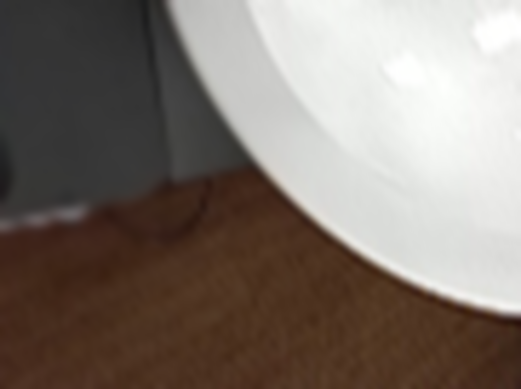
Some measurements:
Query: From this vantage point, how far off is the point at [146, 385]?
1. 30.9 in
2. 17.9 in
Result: 1.
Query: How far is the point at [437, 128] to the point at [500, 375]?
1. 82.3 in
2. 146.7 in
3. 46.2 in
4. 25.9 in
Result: 3.
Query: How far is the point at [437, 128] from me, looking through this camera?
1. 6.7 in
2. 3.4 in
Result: 1.
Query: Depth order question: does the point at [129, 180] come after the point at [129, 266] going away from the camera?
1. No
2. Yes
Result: 1.
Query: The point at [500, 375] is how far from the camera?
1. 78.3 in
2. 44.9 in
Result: 2.
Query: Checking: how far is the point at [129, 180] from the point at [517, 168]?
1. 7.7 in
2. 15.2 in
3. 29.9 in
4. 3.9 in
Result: 2.
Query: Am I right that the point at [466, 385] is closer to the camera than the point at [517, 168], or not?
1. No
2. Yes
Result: 1.
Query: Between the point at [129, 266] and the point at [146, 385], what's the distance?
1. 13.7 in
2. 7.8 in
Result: 2.
